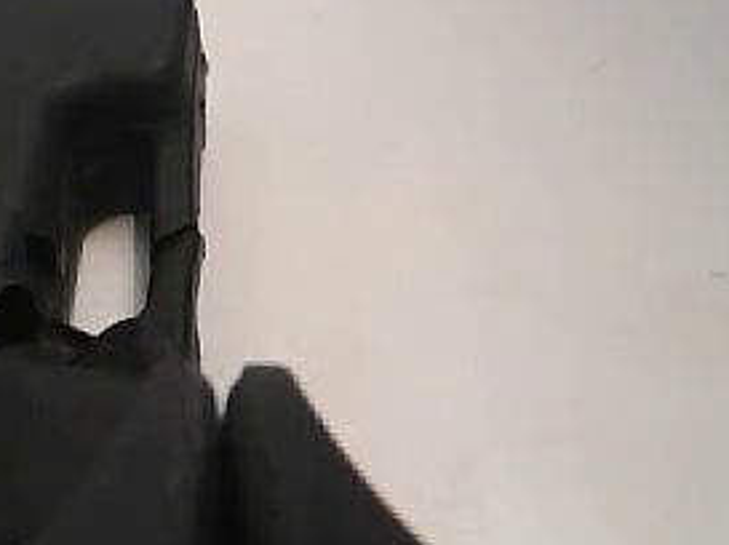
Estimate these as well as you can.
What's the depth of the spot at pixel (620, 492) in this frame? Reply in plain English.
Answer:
The spot at pixel (620, 492) is at a depth of 0.349 metres.
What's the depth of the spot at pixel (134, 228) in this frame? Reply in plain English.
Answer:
The spot at pixel (134, 228) is at a depth of 0.433 metres.
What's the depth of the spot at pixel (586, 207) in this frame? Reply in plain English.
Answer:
The spot at pixel (586, 207) is at a depth of 0.439 metres.
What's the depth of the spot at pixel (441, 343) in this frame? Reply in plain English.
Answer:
The spot at pixel (441, 343) is at a depth of 0.391 metres.
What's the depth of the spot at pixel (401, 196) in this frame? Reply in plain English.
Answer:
The spot at pixel (401, 196) is at a depth of 0.445 metres.
